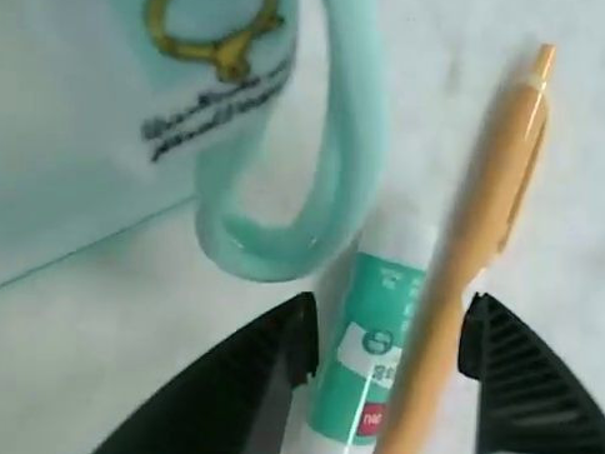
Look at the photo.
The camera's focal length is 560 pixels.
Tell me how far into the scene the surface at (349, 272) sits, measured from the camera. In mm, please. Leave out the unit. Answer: 161
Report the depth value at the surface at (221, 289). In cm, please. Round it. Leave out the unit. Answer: 16
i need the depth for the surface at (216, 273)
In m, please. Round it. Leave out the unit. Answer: 0.16
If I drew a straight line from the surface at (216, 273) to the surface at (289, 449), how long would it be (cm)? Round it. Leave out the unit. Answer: 5
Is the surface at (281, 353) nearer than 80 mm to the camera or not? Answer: Nope
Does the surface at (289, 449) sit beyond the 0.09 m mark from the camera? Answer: Yep
